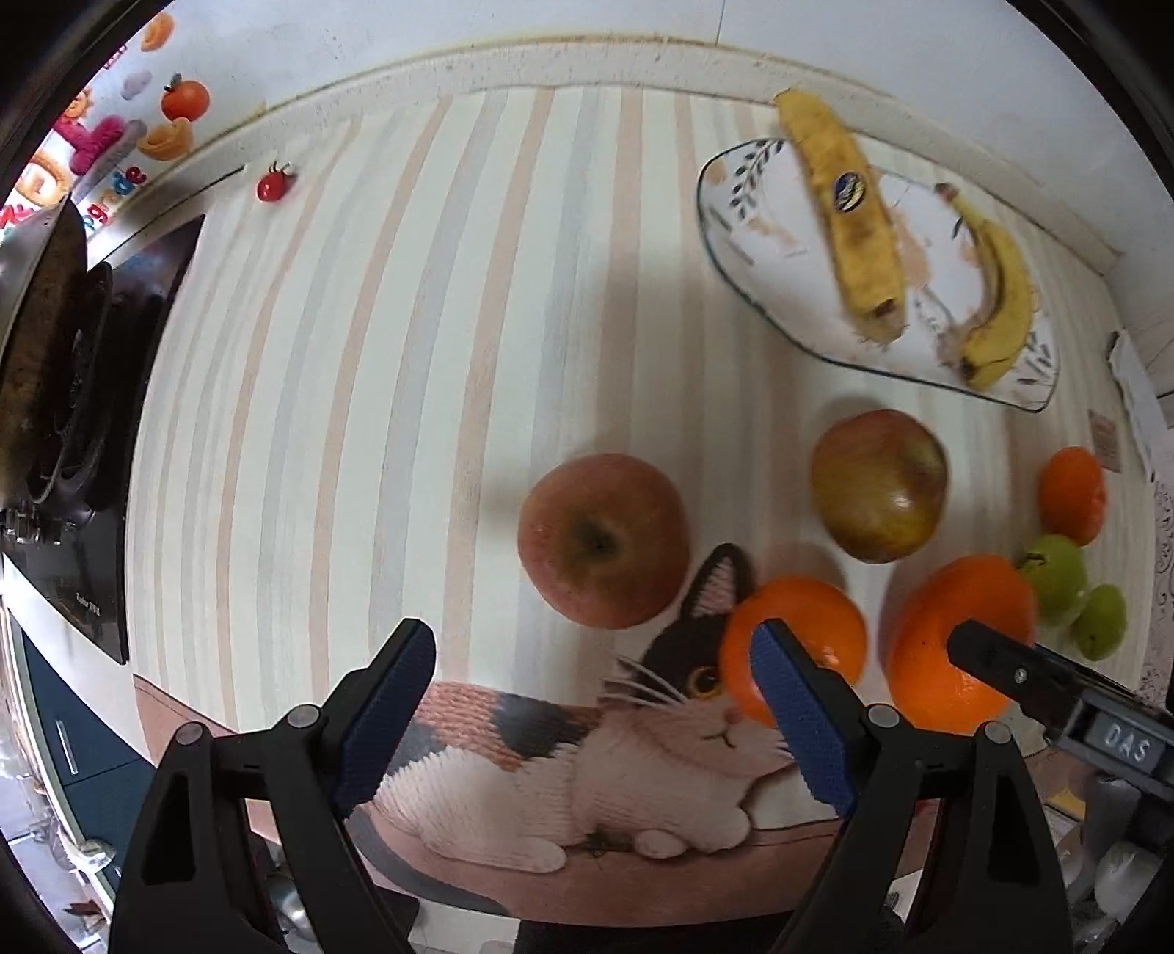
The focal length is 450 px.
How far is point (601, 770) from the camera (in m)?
0.189
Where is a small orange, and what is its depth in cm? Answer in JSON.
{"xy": [825, 621], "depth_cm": 15.0}
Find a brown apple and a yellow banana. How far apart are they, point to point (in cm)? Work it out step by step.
Brown apple: at (601, 528), depth ≈ 14.8 cm
Yellow banana: at (862, 236), depth ≈ 16.8 cm
Difference in the image plane ≈ 19.7 cm
Depth difference = 16.8 - 14.8 = 2.0 cm
Total distance = √(difference in the image plane² + depth difference²) = √(19.7² + 2.0²) = 19.8 cm
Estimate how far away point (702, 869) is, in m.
0.180
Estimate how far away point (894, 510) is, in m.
0.142
